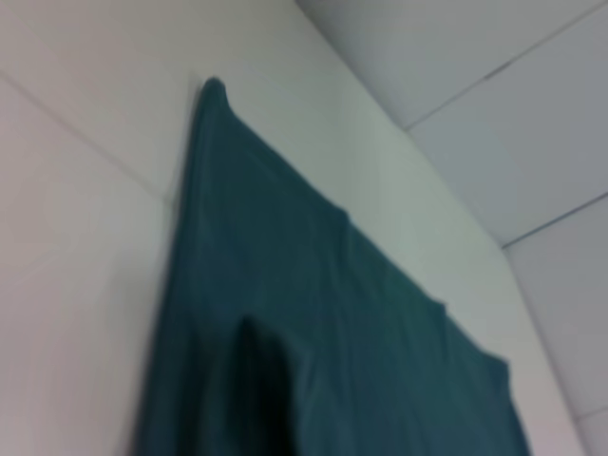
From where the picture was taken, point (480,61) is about 91.4 cm away.
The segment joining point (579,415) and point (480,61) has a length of 59.0 cm.
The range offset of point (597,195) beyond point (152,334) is 82.0 cm.
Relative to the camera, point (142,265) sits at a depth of 31.0 cm.
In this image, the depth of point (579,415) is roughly 94.3 cm.
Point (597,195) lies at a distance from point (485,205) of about 20.7 cm.
